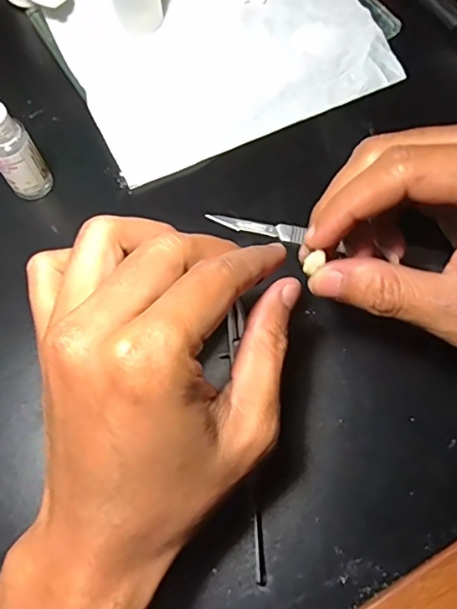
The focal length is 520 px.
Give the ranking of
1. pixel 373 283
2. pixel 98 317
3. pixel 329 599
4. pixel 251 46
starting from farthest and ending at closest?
pixel 251 46 > pixel 329 599 > pixel 373 283 > pixel 98 317

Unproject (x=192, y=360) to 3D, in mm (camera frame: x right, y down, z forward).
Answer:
(-12, 18, 166)

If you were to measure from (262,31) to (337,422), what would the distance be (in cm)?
24.7

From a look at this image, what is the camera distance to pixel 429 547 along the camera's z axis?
23.5 centimetres

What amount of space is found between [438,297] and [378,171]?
5.4cm

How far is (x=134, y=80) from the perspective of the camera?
32.0 centimetres

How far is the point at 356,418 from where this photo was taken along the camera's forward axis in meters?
0.26

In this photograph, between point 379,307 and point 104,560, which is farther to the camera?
point 379,307

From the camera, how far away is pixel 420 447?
0.25 m

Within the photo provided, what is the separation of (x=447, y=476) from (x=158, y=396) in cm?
16.0

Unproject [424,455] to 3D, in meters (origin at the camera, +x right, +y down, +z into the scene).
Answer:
(0.093, 0.071, 0.249)

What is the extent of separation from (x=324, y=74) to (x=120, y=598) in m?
0.30

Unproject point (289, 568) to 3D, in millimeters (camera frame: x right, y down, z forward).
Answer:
(27, 117, 235)

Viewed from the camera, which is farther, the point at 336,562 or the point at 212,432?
the point at 336,562

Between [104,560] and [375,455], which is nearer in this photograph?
[104,560]

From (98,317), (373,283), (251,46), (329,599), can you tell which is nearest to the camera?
(98,317)

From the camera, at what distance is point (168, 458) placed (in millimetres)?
169

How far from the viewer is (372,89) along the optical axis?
1.060 ft

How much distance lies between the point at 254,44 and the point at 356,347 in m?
0.20

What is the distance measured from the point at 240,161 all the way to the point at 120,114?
7.8 centimetres

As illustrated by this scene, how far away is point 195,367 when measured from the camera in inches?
6.57

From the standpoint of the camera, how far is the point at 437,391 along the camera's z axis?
10.11 inches

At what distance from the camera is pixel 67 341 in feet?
0.55
